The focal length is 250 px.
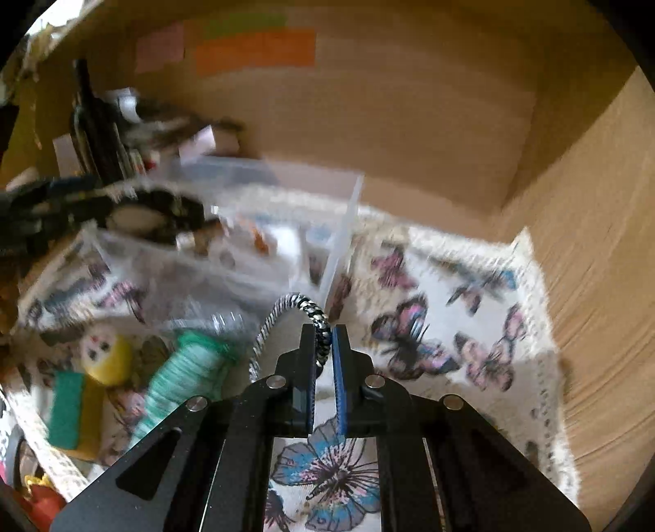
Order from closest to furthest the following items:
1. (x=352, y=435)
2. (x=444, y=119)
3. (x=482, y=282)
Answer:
(x=352, y=435)
(x=482, y=282)
(x=444, y=119)

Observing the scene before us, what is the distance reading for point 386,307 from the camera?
0.21 metres

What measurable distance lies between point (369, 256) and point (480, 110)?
258mm

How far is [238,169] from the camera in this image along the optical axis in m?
0.26

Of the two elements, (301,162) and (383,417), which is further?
(301,162)

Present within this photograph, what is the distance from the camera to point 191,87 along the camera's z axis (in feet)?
1.00

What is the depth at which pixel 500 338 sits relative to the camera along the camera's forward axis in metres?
0.18

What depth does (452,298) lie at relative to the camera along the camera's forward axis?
8.26 inches

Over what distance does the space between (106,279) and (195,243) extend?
124mm

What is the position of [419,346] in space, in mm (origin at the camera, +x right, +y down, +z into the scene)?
(80, 61, 188)

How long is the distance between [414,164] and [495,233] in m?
0.17

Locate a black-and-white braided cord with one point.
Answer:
[283, 310]

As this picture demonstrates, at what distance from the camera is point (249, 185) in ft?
0.95

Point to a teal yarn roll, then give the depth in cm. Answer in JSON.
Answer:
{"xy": [184, 368], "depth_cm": 12.1}

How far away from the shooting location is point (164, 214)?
21.5 cm

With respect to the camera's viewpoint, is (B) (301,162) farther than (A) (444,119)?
Yes

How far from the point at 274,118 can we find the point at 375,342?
337mm

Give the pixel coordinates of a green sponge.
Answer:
[66,409]

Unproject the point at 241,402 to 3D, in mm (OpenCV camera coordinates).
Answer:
(-24, 39, 66)

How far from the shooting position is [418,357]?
0.597 ft

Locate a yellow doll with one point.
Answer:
[107,356]

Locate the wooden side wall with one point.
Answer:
(593,266)
